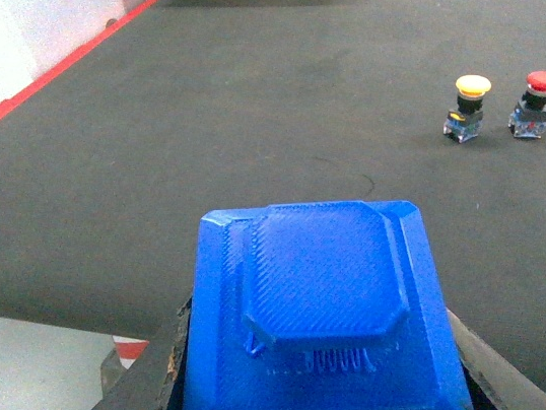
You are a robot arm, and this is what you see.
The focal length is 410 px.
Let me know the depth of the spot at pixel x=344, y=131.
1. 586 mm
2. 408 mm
1
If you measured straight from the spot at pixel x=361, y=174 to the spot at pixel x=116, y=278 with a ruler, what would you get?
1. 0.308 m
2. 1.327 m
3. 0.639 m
1
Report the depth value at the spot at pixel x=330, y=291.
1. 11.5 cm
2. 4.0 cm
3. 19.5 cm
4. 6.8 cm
4
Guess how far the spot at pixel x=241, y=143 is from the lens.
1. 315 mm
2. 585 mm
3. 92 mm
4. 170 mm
2
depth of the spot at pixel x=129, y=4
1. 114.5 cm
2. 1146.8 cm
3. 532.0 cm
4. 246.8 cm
1
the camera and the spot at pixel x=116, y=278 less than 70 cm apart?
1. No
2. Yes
2
